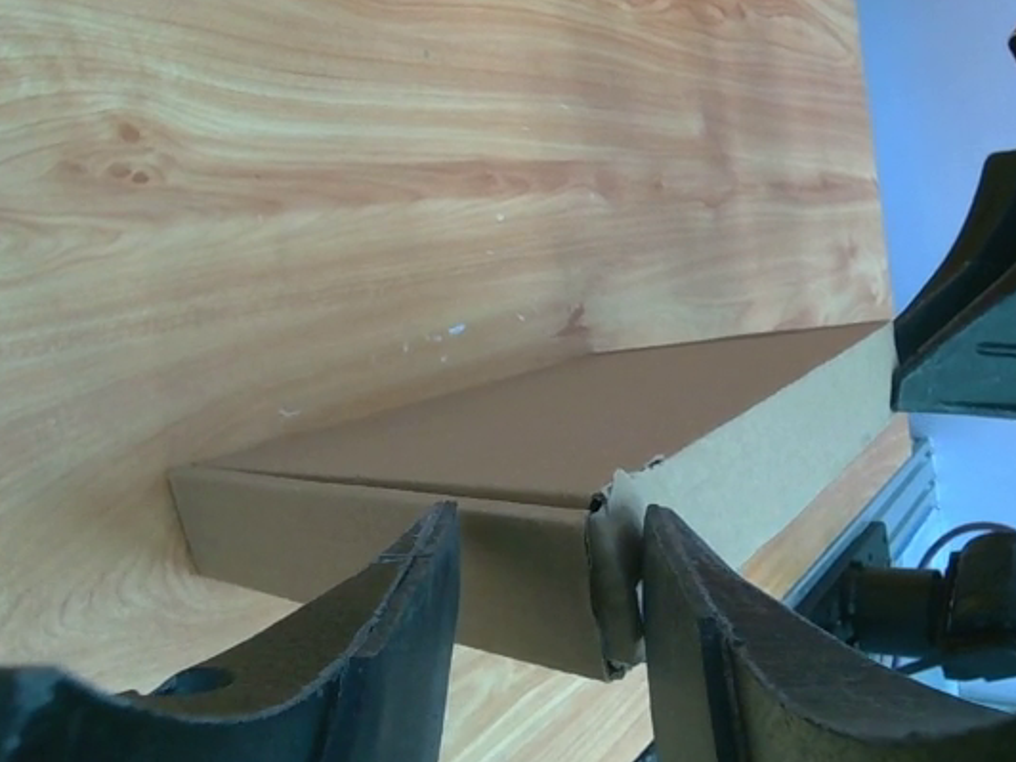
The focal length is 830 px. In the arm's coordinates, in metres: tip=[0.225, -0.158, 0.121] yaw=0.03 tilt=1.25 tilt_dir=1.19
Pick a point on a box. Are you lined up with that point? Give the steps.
Box: pixel (711, 428)
Where the gripper would land if it went straight down: (547, 518)
Error right in the image ≈ 0.037 m
Error up in the image ≈ 0.020 m
Image right, in the arm's axes = (cos(yaw), sin(yaw)) = (cos(0.03), sin(0.03)) = (1.000, 0.030)
Image up, in the arm's axes = (-sin(yaw), cos(yaw)) = (-0.030, 1.000)
Move = error right × image right + error up × image up = 0.037 × (1.000, 0.030) + 0.020 × (-0.030, 1.000) = (0.036, 0.021) m
New position = tip + move = (0.225, -0.158) + (0.036, 0.021) = (0.261, -0.137) m
Length of the move = √(0.036² + 0.021²) = 0.042 m
Lined up (within 0.02 m)? 0.042 ≥ 0.02, so no
